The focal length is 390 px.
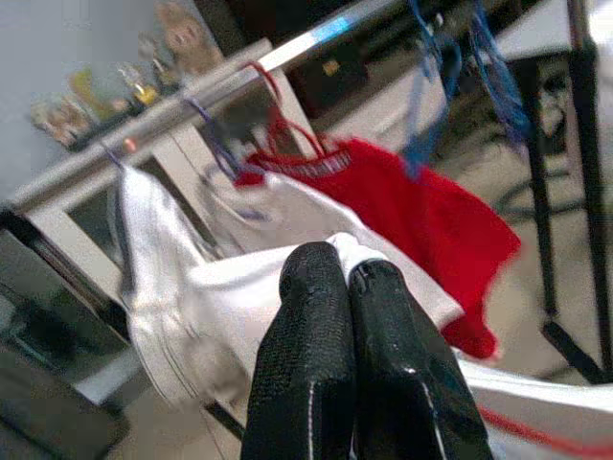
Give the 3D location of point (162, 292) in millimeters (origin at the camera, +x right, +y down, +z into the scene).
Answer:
(-156, 65, 412)

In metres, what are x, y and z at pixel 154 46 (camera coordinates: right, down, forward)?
(-0.470, -0.561, 1.172)

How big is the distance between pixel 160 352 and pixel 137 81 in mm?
998

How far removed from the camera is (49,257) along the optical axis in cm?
48.9

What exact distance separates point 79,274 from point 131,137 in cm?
21.4

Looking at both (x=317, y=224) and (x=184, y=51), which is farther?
(x=184, y=51)

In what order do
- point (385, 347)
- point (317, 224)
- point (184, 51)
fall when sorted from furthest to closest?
point (184, 51) → point (317, 224) → point (385, 347)

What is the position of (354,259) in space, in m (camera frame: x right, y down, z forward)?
(0.010, 0.006, 0.089)

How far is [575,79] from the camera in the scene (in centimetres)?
50.3

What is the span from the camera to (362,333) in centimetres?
6.7

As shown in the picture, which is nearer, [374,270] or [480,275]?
[374,270]

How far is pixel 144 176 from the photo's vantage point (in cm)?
44.3

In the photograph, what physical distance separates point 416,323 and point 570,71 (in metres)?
0.585

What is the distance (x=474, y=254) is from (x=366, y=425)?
15.58 inches

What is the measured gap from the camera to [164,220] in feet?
1.370

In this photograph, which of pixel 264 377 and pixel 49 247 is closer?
pixel 264 377

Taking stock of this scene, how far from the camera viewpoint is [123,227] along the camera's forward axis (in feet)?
1.437

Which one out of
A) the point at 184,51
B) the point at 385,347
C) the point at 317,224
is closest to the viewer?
the point at 385,347

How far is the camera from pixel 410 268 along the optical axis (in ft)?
1.359

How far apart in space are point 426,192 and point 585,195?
35.5cm

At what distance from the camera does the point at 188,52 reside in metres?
1.203

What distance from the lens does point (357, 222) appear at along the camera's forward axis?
0.370 m

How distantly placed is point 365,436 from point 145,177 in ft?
1.432
